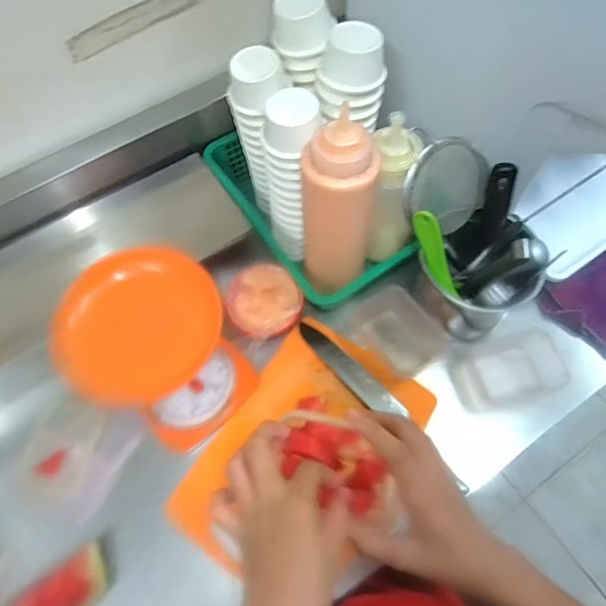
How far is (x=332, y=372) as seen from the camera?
0.60 metres

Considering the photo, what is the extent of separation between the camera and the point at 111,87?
2.083 feet

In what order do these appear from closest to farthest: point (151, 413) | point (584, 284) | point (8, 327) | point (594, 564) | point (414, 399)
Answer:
point (151, 413)
point (414, 399)
point (584, 284)
point (8, 327)
point (594, 564)

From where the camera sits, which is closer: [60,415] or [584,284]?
[60,415]

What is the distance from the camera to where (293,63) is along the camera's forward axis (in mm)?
513

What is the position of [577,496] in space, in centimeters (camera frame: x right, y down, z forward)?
(75.9, 53.5, 126.7)

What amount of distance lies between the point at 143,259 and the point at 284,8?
0.988 ft

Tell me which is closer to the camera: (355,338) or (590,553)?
(355,338)

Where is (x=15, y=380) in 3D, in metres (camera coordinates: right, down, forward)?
(-0.373, 0.101, 0.595)

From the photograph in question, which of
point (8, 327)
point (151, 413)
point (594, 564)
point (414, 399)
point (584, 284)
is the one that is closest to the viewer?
point (151, 413)

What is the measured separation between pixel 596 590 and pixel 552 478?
0.27m

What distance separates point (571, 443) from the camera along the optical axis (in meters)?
1.33

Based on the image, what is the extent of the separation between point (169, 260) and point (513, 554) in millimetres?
389

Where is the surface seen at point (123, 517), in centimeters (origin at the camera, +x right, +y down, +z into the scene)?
(-22.1, 26.4, 56.6)

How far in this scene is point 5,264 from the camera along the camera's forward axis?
2.185ft

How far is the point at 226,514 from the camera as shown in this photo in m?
0.33

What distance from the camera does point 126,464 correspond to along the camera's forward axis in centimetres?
56.9

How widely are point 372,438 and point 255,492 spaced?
9.1 cm

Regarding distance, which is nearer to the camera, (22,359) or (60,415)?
(60,415)

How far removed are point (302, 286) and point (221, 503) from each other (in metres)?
0.30

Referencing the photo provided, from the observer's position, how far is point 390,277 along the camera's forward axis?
60.9 centimetres

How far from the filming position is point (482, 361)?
60.8 centimetres

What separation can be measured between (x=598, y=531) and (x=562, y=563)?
0.449 ft
